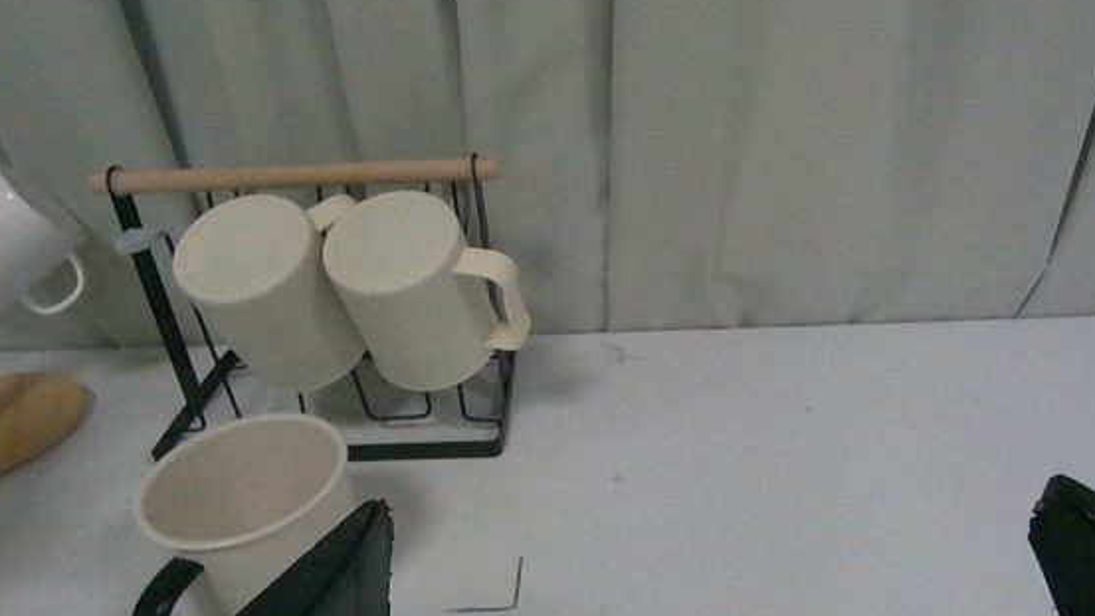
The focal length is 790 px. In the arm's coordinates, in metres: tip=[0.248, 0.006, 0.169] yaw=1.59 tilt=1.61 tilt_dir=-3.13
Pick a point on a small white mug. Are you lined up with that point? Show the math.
Small white mug: at (248, 258)
Spot straight below the gripper: below the picture
Offset right in the picture ~ -0.206 m
Offset up in the picture ~ 0.306 m
Picture right, in the arm's axes = (cos(yaw), sin(yaw)) = (cos(1.59), sin(1.59)) = (-0.019, 1.000)
Picture up, in the arm's axes = (-sin(yaw), cos(yaw)) = (-1.000, -0.019)
Move = offset right * picture right + offset up * picture up = -0.206 * (-0.019, 1.000) + 0.306 * (-1.000, -0.019) = (-0.302, -0.212) m
Target = tip + move = (0.248, 0.006) + (-0.302, -0.212) = (-0.054, -0.206) m
Distance to move = sqrt((-0.302)**2 + (-0.212)**2) = 0.369 m
Lined up (within 0.02 m)? 0.369 >= 0.02, so no
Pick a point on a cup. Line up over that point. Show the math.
Cup: at (402, 268)
Spot straight below the gripper: below the picture
Offset right in the picture ~ -0.123 m
Offset up in the picture ~ 0.300 m
Picture right, in the arm's axes = (cos(yaw), sin(yaw)) = (cos(1.59), sin(1.59)) = (-0.019, 1.000)
Picture up, in the arm's axes = (-sin(yaw), cos(yaw)) = (-1.000, -0.019)
Move = offset right * picture right + offset up * picture up = -0.123 * (-0.019, 1.000) + 0.300 * (-1.000, -0.019) = (-0.298, -0.129) m
Target = tip + move = (0.248, 0.006) + (-0.298, -0.129) = (-0.050, -0.123) m
Distance to move = sqrt((-0.298)**2 + (-0.129)**2) = 0.325 m
Lined up to begin with (within 0.02 m)? 0.325 >= 0.02, so no
